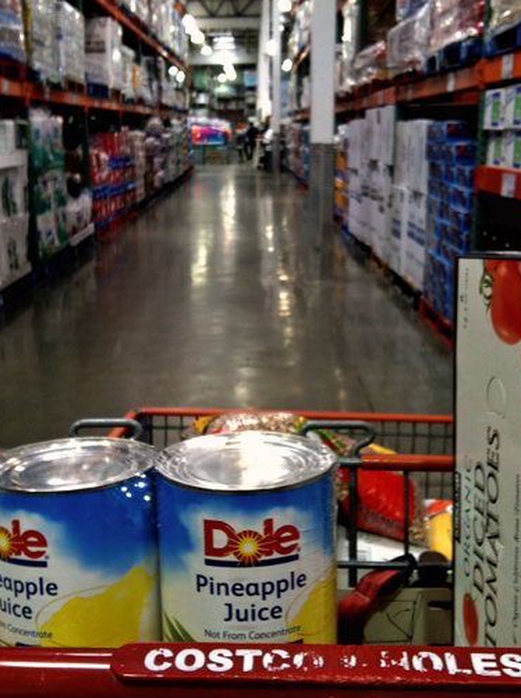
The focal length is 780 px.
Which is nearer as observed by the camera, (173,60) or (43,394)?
(43,394)

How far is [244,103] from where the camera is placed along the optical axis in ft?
161

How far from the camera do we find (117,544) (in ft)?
3.23

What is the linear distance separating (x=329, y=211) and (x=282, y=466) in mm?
7174

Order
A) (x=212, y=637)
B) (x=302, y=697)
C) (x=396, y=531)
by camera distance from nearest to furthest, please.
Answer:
(x=302, y=697) → (x=212, y=637) → (x=396, y=531)

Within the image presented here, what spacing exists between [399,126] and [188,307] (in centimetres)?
221

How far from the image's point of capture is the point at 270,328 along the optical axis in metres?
5.35

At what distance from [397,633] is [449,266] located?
142 inches

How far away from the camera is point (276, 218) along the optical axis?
12038mm

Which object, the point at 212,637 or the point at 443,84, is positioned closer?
the point at 212,637

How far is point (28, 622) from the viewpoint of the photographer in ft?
3.24

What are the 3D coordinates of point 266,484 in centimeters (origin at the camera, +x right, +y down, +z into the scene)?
(1, 16, 95)

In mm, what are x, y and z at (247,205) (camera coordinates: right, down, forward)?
(-238, -2583, 14034)

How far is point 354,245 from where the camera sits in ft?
30.4

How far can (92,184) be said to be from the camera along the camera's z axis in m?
8.96

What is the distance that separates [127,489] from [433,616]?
2.47 ft

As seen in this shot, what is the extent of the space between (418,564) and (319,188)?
7032mm

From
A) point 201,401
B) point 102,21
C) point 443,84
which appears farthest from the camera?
point 102,21

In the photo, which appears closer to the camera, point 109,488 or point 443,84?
point 109,488

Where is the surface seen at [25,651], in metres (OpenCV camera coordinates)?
(-0.21, 0.27, 0.69)

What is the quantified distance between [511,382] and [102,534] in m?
0.56

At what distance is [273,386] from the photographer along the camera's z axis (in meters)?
4.08

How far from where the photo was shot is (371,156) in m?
7.47
